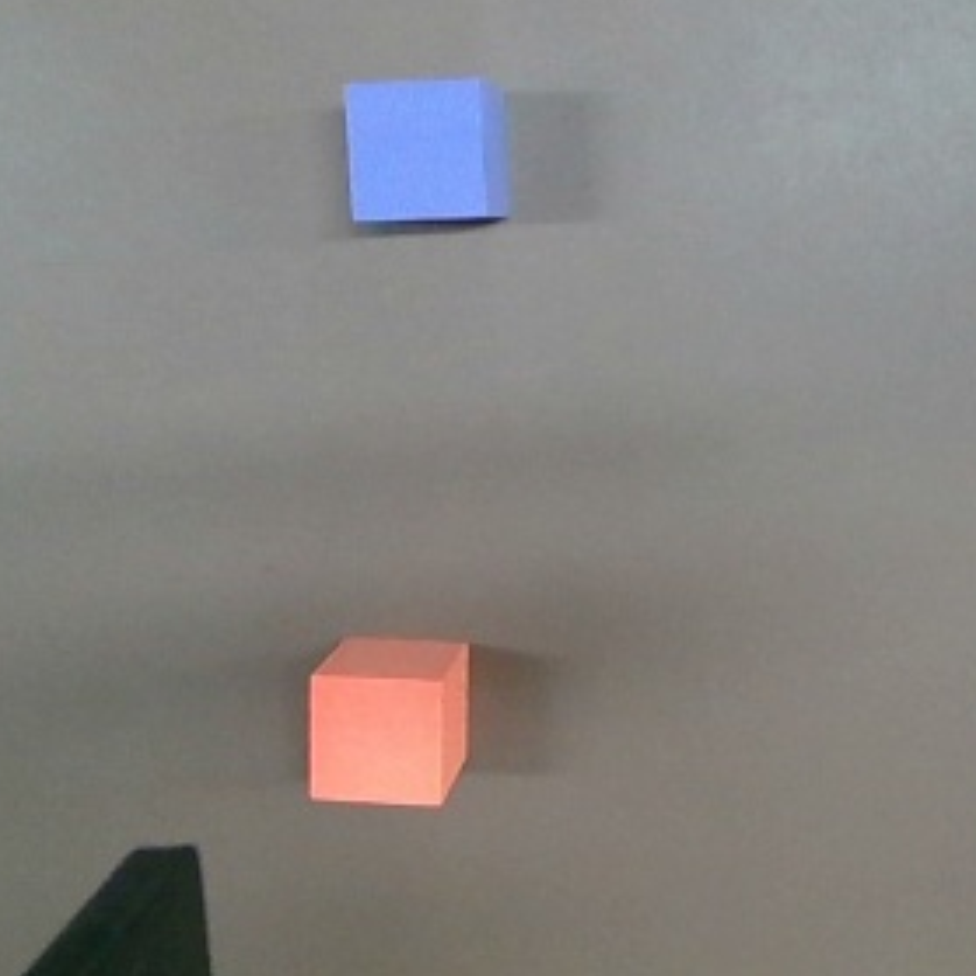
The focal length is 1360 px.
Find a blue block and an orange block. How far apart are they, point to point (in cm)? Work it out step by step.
Blue block: pixel (425, 141), depth ≈ 58.4 cm
Orange block: pixel (386, 708), depth ≈ 61.7 cm
Gap across the image ≈ 25.4 cm
Depth gap = 61.7 - 58.4 = 3.3 cm
Distance = sqrt(gap across the image^2 + depth gap^2) = sqrt(25.4^2 + 3.3^2) = 25.6 cm
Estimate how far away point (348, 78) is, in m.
0.64
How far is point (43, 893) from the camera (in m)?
0.70
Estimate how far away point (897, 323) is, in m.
0.65
